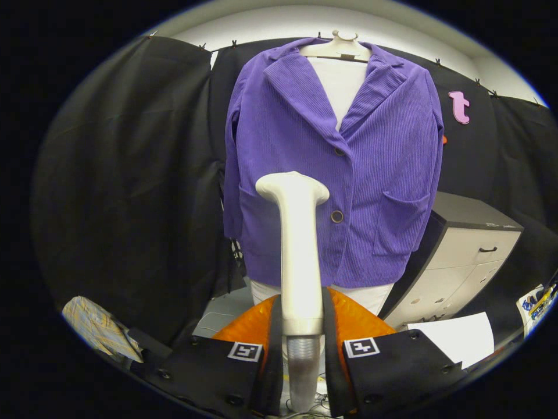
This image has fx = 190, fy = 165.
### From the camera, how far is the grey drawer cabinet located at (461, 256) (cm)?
34.1 cm.

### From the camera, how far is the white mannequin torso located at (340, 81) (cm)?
27.7 cm.

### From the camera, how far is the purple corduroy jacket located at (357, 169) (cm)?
31.0 cm.

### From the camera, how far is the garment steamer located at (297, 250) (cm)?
13.4 cm.

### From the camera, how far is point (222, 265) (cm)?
137.1 cm.

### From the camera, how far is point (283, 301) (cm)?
11.2 cm.

